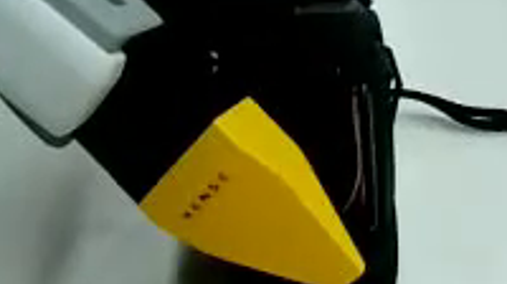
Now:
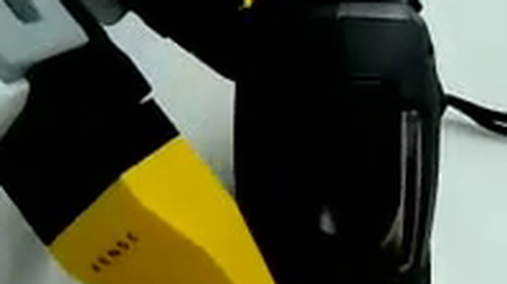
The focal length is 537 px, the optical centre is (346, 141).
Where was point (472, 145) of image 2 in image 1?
[442, 139]
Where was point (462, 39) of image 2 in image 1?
[437, 39]
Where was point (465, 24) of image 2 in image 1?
[440, 25]
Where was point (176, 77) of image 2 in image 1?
hidden
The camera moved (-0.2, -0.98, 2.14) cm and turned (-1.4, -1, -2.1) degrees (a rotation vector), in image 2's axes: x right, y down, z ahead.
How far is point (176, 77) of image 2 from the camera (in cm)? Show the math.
Same point in image 1: hidden, so can't triangulate
Depth ≈ 25.1 cm
